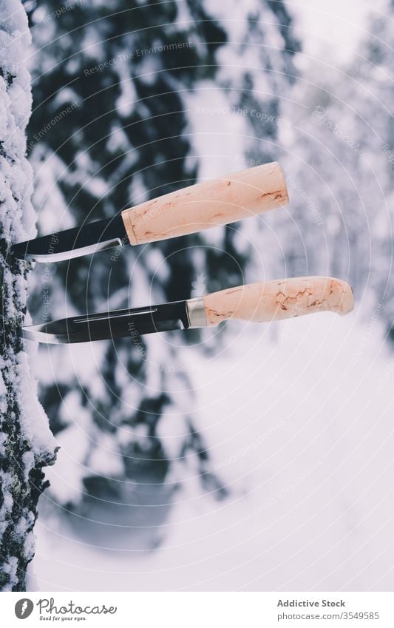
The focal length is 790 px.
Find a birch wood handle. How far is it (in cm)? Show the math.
Location: (207, 205)
Endpoints: (126, 228), (284, 181)
Apparent span = sqrt((284 - 126)^2 + (228 - 181)^2) = 165 px
Real span: about 10.5 cm
Depth = focal length * real span / apparent span = 790 * 10.5 / 165 = 50.3 cm
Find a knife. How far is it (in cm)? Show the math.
Location: (202, 310)
Endpoints: (23, 334), (351, 290)
Apparent span = sqrt((351 - 23)^2 + (334 - 290)^2) = 331 px
Real span: about 21.5 cm
Depth = focal length * real span / apparent span = 790 * 21.5 / 331 = 51.3 cm
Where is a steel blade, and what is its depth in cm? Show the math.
Location: (111, 325)
Endpoints: (23, 335), (187, 314)
Apparent span = sqrt((187 - 23)^2 + (335 - 314)^2) = 165 px
Real span: about 11.0 cm
Depth = focal length * real span / apparent span = 790 * 11.0 / 165 = 52.7 cm
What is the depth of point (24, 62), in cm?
54.8
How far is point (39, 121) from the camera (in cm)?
55.2
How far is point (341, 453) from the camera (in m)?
0.560
